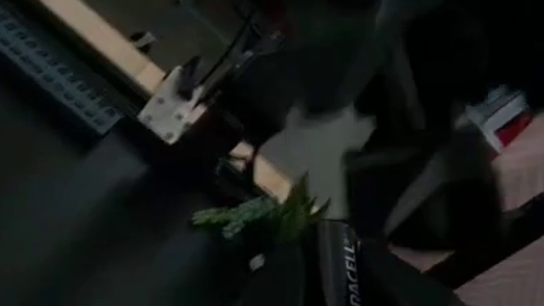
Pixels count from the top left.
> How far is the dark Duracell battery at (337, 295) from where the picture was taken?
The camera is 0.085 metres from the dark Duracell battery at (337, 295).
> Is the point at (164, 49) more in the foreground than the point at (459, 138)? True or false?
false
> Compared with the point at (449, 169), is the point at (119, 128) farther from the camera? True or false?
true
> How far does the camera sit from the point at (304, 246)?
Maybe 0.100 metres.
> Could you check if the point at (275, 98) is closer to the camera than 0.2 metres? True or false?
false
